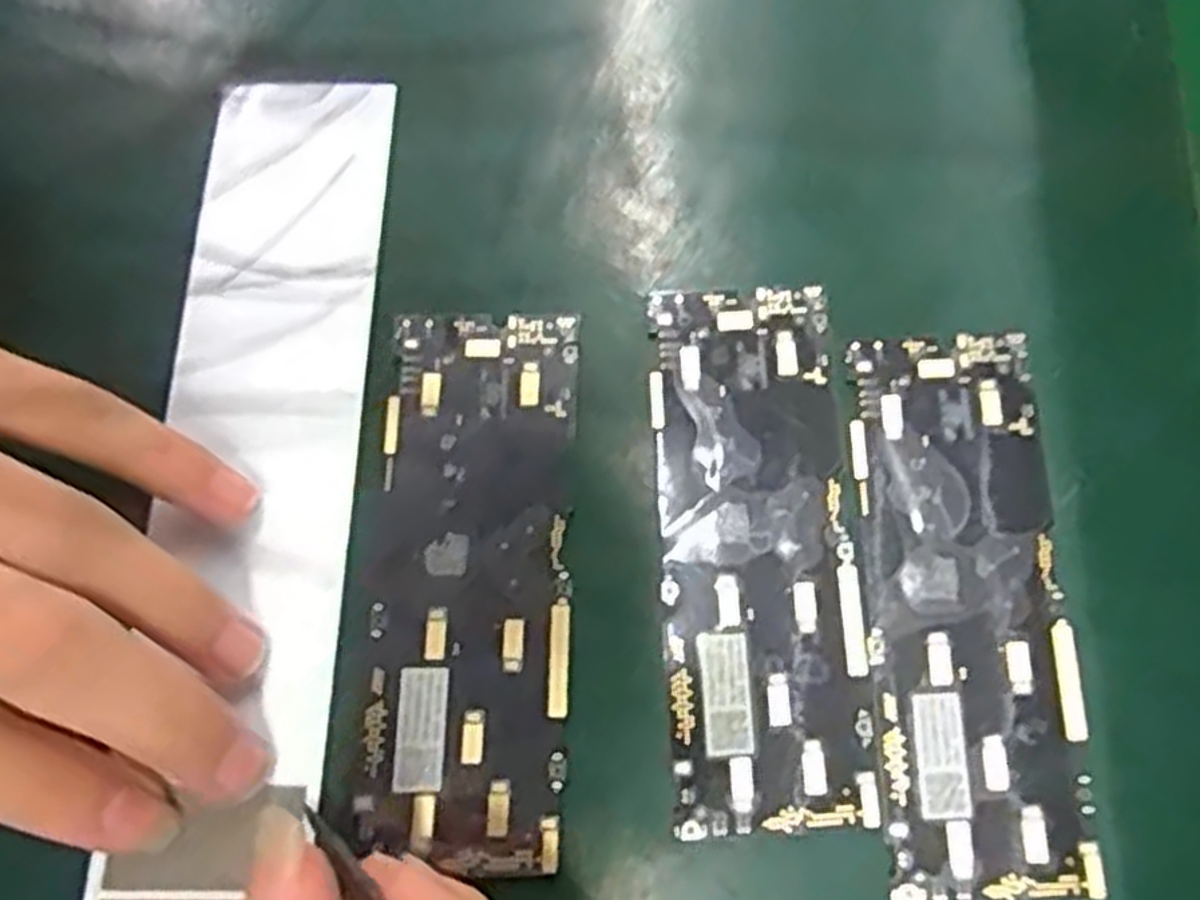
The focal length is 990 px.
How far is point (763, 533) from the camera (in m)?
0.228
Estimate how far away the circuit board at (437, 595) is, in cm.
22.7
